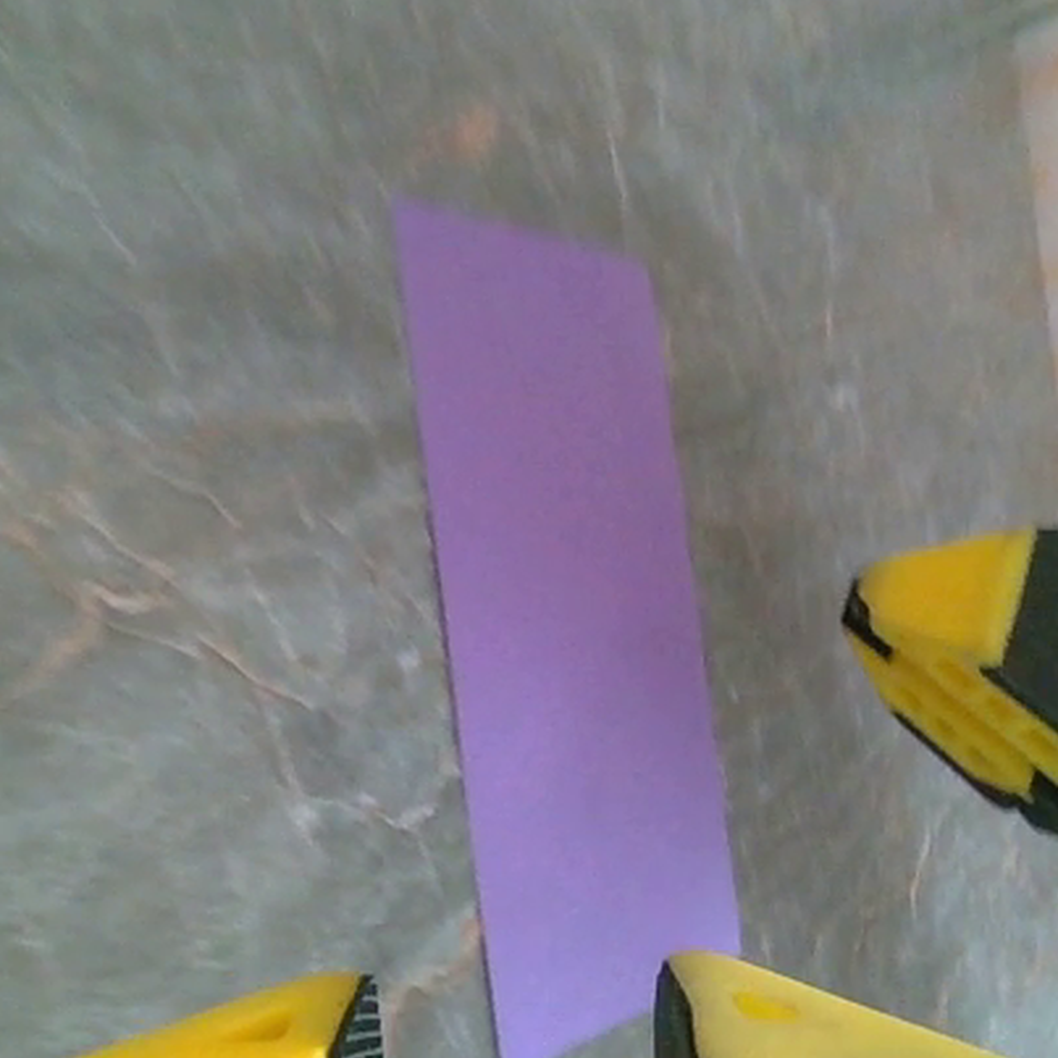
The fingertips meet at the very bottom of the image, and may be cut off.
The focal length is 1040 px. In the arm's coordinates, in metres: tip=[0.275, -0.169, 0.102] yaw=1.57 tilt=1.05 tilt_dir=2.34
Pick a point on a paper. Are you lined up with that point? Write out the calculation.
Paper: pixel (563, 599)
Where the gripper would land if lowered vertically: (50, 948)
Gap right in the picture ≈ 0.120 m
Gap up in the picture ≈ 0.071 m
Picture right, in the arm's axes = (cos(yaw), sin(yaw)) = (cos(1.57), sin(1.57)) = (0.001, 1.000)
Picture up, in the arm's axes = (-sin(yaw), cos(yaw)) = (-1.000, 0.001)
Move = gap right × picture right + gap up × picture up = 0.120 × (0.001, 1.000) + 0.071 × (-1.000, 0.001) = (-0.071, 0.120) m
Target = tip + move = (0.275, -0.169) + (-0.071, 0.120) = (0.204, -0.049) m
Length of the move = √((-0.071)² + 0.120²) = 0.139 m
Lined up (within 0.02 m)? 0.139 ≥ 0.02, so no
